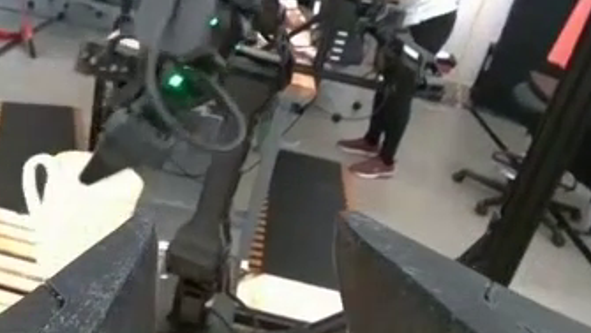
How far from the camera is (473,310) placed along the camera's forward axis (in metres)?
0.072

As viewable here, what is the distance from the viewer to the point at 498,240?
2.526ft

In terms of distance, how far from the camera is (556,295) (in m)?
3.225

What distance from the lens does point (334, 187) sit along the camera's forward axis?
355.3 centimetres

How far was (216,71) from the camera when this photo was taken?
0.508 metres

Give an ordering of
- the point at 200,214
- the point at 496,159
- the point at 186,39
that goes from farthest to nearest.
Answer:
the point at 496,159, the point at 200,214, the point at 186,39

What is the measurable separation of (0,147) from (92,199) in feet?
8.969

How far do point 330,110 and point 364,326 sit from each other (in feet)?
15.393

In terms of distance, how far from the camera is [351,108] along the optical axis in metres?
4.849

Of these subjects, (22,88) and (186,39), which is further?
(22,88)

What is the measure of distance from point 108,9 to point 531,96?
3791 millimetres

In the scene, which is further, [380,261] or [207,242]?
[207,242]

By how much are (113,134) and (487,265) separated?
52.5 cm

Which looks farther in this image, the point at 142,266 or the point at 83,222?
the point at 83,222

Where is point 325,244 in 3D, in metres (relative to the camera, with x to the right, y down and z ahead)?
(0.134, 0.388, 2.963)

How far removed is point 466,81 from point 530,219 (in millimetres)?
5515

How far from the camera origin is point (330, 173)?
372.3 centimetres

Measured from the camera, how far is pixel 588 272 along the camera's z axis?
3.512m

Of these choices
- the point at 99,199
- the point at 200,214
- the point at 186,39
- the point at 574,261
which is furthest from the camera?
the point at 574,261

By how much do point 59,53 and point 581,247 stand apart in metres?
3.930

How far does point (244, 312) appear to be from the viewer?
0.877m

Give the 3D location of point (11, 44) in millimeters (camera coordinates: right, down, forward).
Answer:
(-2356, -1010, 4385)

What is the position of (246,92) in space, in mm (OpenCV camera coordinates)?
(-65, -94, 725)
